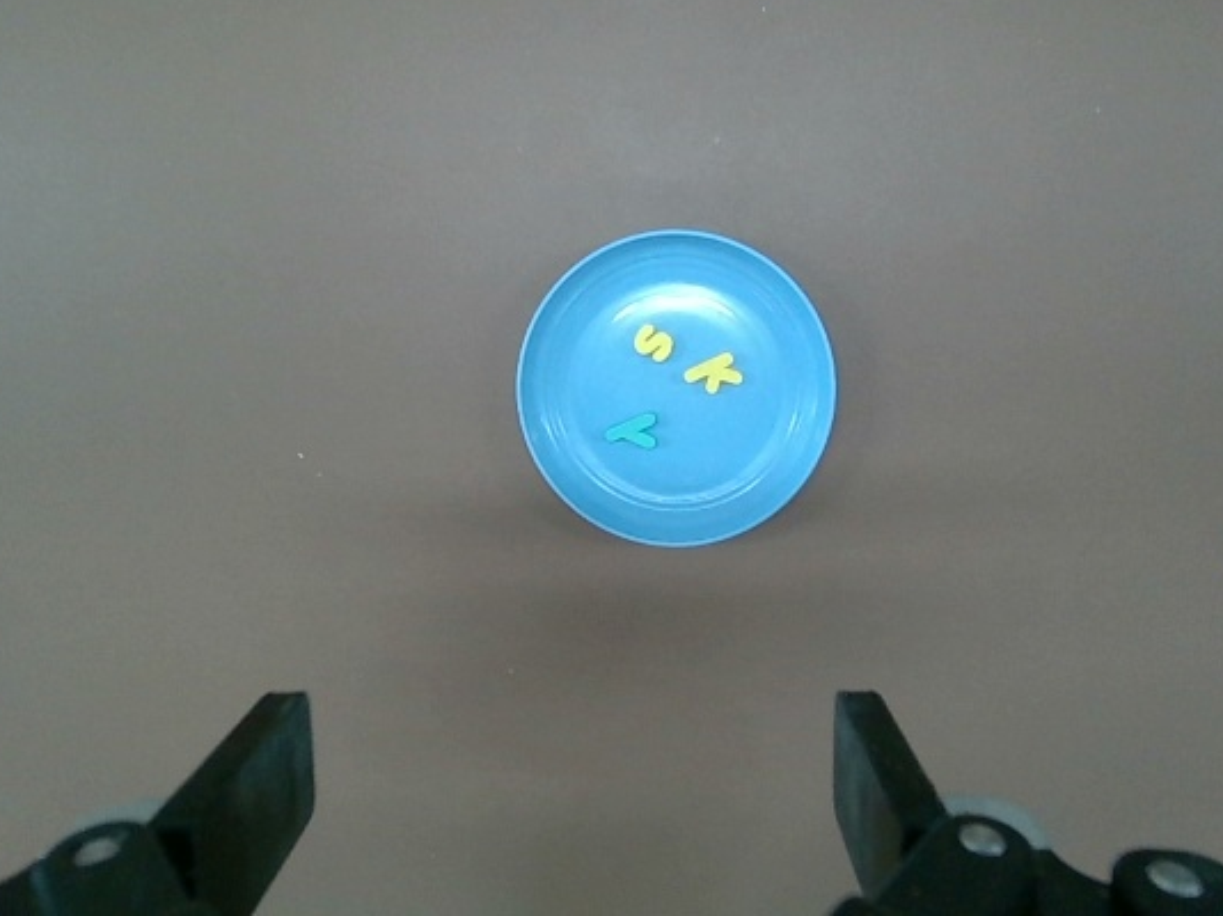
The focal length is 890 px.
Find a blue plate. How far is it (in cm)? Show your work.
Pixel: (674, 360)
Opposite edges: (518, 389), (834, 389)
Size in the image = 834 − 518 = 316 px
Real size ≈ 19.7 cm
Depth = focal length × real size / size in the image = 890 × 19.7 / 316 = 55.5 cm
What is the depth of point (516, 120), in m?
0.567
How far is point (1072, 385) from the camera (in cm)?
56.4
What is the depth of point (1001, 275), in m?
0.560
